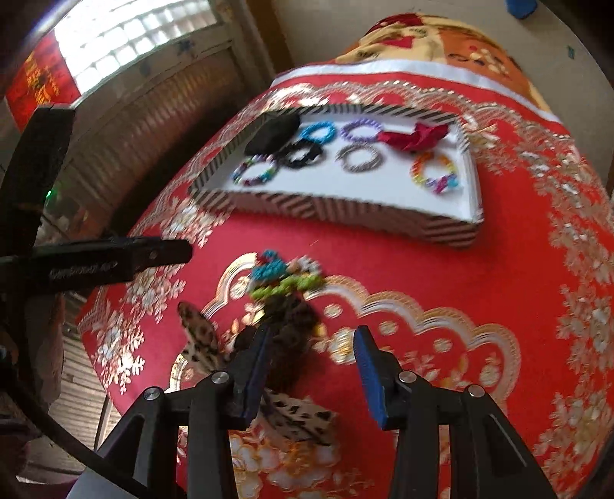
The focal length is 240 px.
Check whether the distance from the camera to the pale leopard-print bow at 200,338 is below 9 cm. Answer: No
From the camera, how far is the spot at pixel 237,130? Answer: I'd say 42.6 cm.
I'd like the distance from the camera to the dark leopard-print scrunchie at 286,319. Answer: 17.0 cm or so.
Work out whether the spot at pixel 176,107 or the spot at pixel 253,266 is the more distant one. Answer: The spot at pixel 176,107 is more distant.
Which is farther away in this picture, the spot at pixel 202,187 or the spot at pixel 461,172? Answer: Probably the spot at pixel 202,187.
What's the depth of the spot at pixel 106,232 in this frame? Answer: It's roughly 38.3 cm from the lens.
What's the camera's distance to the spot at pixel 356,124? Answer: I'd estimate 30.9 cm.
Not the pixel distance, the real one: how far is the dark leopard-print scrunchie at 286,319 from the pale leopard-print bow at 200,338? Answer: It comes to 6.7 cm.
